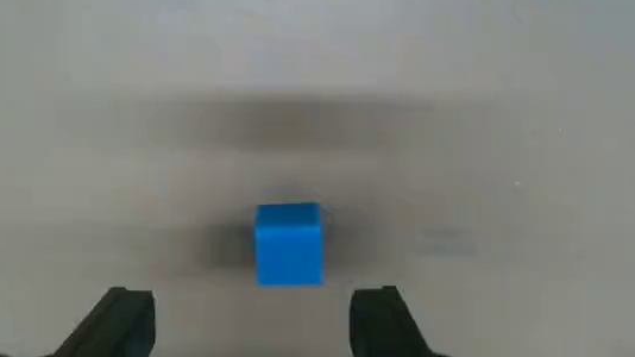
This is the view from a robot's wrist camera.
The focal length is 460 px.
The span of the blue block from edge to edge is 4 cm.
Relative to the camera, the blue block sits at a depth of 24 cm.
